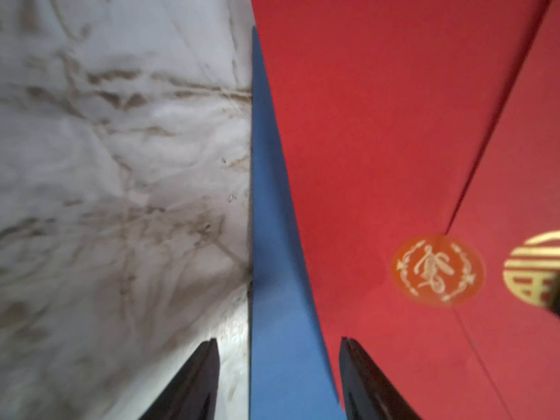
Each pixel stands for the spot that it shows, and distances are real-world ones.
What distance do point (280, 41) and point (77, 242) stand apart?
113 millimetres

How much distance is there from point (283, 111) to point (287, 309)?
0.095 meters

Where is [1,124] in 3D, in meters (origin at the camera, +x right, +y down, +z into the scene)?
(-0.083, -0.024, 0.071)

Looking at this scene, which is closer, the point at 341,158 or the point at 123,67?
the point at 123,67

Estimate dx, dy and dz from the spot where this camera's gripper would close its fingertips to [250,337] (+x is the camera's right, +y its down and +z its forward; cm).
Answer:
(-1.5, 0.7, 2.3)

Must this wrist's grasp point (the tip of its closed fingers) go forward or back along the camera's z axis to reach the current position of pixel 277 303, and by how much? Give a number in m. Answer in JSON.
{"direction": "forward", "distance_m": 0.028}

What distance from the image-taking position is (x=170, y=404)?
6.1 cm

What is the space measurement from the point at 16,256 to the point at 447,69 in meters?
0.168

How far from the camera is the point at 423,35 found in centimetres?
9.8

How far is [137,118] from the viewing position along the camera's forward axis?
89mm

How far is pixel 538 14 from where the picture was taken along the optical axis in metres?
0.092

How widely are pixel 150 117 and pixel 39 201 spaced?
1.74 inches

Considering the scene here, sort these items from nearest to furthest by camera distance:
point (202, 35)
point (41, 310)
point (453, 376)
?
point (41, 310), point (202, 35), point (453, 376)

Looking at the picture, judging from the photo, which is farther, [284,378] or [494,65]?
[284,378]

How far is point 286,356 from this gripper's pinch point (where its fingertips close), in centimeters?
4.0

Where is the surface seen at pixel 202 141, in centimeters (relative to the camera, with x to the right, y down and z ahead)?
(-3.3, -2.7, 10.1)

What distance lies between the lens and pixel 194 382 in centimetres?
7.0

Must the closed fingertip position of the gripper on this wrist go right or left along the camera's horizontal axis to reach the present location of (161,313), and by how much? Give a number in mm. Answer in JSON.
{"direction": "left", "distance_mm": 49}

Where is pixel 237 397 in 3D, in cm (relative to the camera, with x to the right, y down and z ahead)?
(-2.1, 8.7, 11.4)

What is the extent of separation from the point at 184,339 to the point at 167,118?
87 mm

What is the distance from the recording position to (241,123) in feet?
0.356

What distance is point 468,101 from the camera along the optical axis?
0.100 meters

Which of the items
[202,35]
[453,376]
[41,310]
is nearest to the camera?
[41,310]

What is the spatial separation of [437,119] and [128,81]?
12.4 cm

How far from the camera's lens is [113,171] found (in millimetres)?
86

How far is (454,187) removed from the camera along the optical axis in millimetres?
107

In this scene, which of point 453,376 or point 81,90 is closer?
point 81,90
